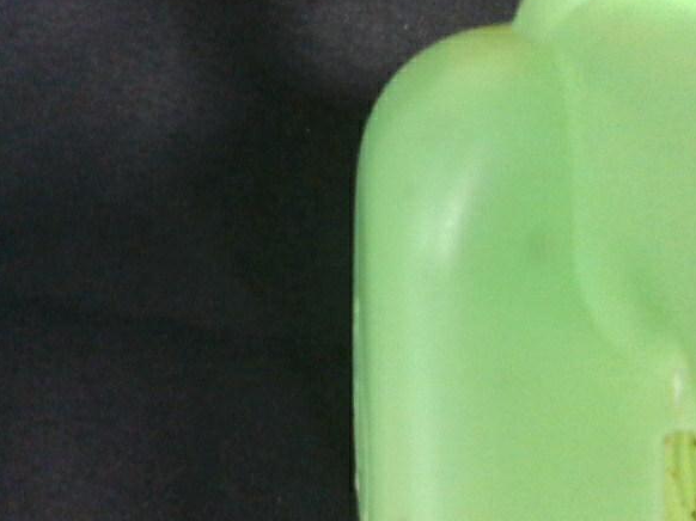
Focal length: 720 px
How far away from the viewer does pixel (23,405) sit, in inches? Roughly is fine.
Maybe 6 inches.

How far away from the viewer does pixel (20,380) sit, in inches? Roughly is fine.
Maybe 6 inches.

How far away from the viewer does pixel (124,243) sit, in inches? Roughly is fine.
Maybe 6 inches.

